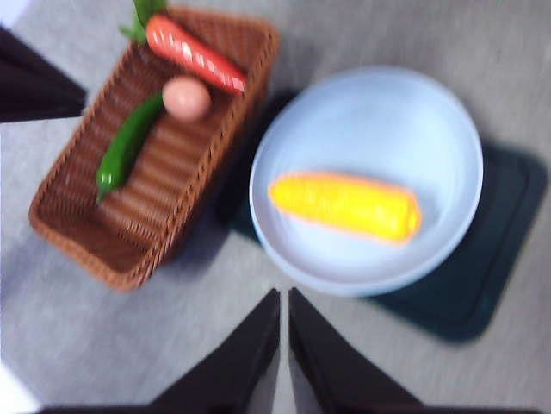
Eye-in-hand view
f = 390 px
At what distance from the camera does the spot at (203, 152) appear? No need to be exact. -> 43 cm.
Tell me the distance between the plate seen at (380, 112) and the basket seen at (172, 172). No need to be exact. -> 23 cm.
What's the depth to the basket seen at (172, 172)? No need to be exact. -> 44 cm.
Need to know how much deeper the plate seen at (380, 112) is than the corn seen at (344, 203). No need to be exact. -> 6 cm.
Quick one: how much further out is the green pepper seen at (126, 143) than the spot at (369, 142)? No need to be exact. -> 7 cm.
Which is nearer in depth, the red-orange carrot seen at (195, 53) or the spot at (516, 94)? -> The spot at (516, 94).
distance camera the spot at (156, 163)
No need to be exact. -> 45 cm.
